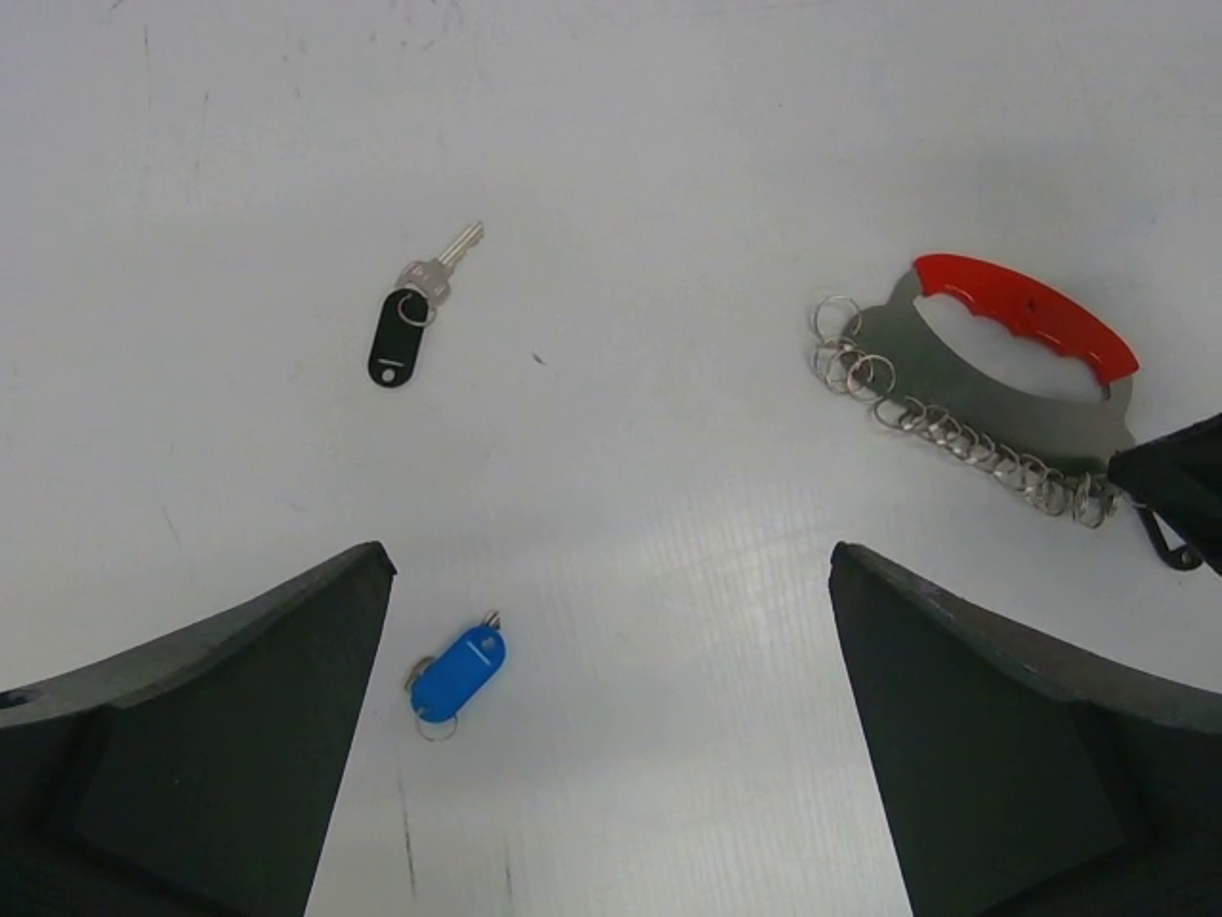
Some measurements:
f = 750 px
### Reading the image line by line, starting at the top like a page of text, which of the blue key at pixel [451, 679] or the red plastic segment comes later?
the blue key

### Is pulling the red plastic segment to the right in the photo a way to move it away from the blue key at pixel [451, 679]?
yes

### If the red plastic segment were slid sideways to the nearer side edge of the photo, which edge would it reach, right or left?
right

